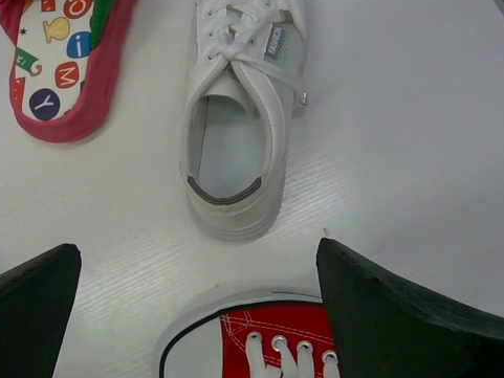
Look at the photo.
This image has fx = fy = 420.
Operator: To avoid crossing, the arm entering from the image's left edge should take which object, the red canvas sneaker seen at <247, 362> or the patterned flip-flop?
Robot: The patterned flip-flop
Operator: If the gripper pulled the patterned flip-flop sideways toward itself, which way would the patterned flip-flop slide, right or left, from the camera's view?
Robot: Right
